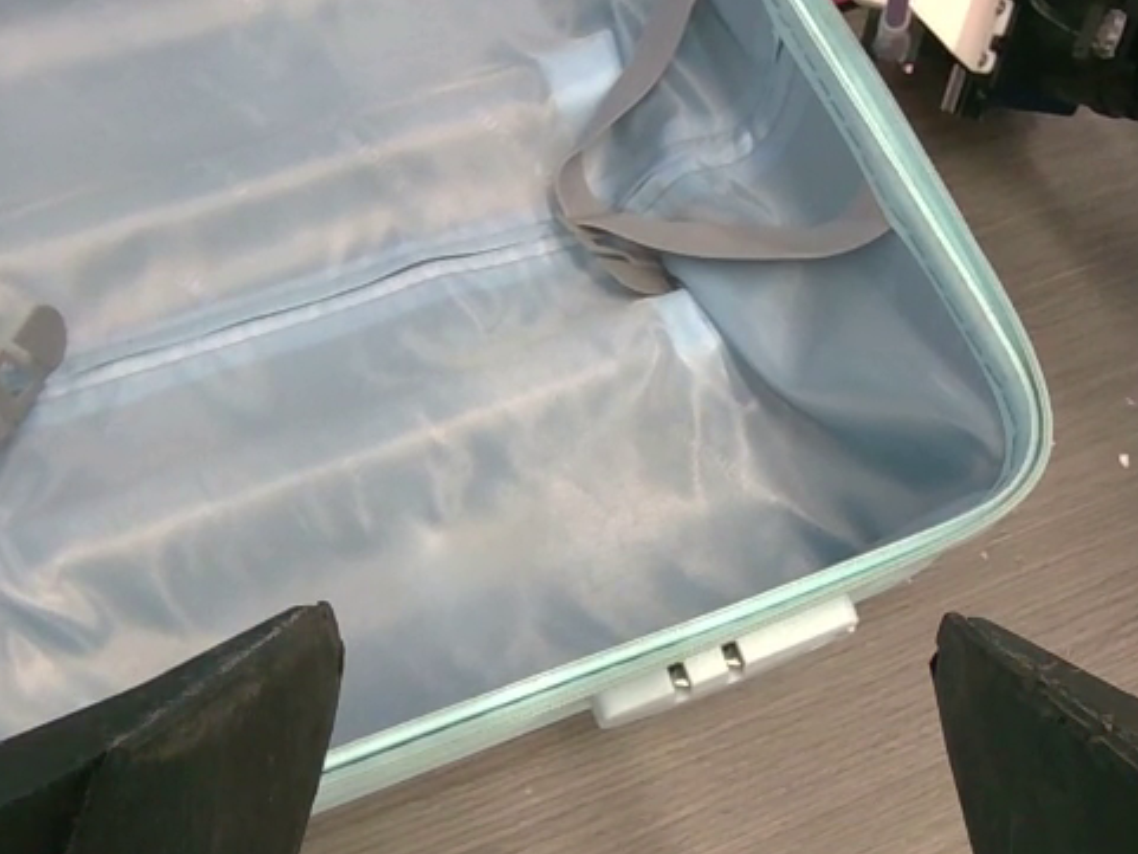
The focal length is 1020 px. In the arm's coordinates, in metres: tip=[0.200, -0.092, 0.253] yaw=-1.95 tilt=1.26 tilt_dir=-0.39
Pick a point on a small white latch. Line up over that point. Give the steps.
Small white latch: pixel (803, 632)
Where the gripper would land: (604, 806)
Offset right in the image: about 0.056 m
Offset up in the image: about 0.040 m
Image right, in the arm's axes = (cos(yaw), sin(yaw)) = (cos(-1.95), sin(-1.95)) = (-0.370, -0.929)
Image up, in the arm's axes = (-sin(yaw), cos(yaw)) = (0.929, -0.370)
Move = offset right * image right + offset up * image up = 0.056 * (-0.370, -0.929) + 0.040 * (0.929, -0.370) = (0.016, -0.067) m
New position = tip + move = (0.200, -0.092) + (0.016, -0.067) = (0.216, -0.159) m
Distance to move = sqrt(0.016^2 + (-0.067)^2) = 0.069 m
Lined up before moving (within 0.02 m)? 0.069 >= 0.02, so no
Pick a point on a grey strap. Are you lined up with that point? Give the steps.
Grey strap: pixel (628, 240)
Where the gripper would land: (604, 806)
Offset right in the image: about 0.005 m
Offset up in the image: about 0.222 m
Image right, in the arm's axes = (cos(yaw), sin(yaw)) = (cos(-1.95), sin(-1.95)) = (-0.370, -0.929)
Image up, in the arm's axes = (-sin(yaw), cos(yaw)) = (0.929, -0.370)
Move = offset right * image right + offset up * image up = 0.005 * (-0.370, -0.929) + 0.222 * (0.929, -0.370) = (0.204, -0.087) m
New position = tip + move = (0.200, -0.092) + (0.204, -0.087) = (0.404, -0.179) m
Distance to move = sqrt(0.204^2 + (-0.087)^2) = 0.222 m
Lined up (within 0.02 m)? 0.222 >= 0.02, so no
